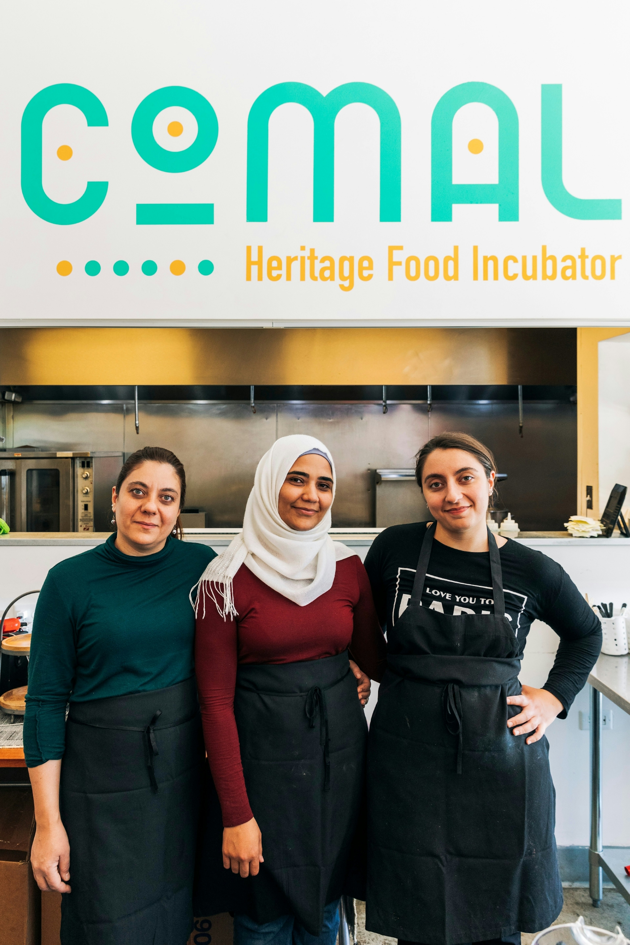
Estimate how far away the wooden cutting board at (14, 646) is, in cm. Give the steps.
Opposite edges: (1, 644), (30, 644)
Actual span ≈ 9.5 cm
Span in pixels = 30 − 1 = 29 px
Focal length ≈ 560 px
Distance from the camera = focal length × actual span ÷ span in pixels = 560 × 9.5 ÷ 29 = 183.4 cm
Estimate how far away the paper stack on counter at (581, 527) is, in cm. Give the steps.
Opposite edges: (564, 524), (603, 526)
Actual span ≈ 17.3 cm
Span in pixels = √((603 − 564)² + (526 − 524)²) = 39 px
Distance from the camera = focal length × actual span ÷ span in pixels = 560 × 17.3 ÷ 39 = 248.4 cm
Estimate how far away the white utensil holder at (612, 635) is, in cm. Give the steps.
Opposite edges: (614, 616), (614, 655)
Actual span ≈ 15.3 cm
Span in pixels = 655 − 616 = 39 px
Distance from the camera = focal length × actual span ÷ span in pixels = 560 × 15.3 ÷ 39 = 219.7 cm
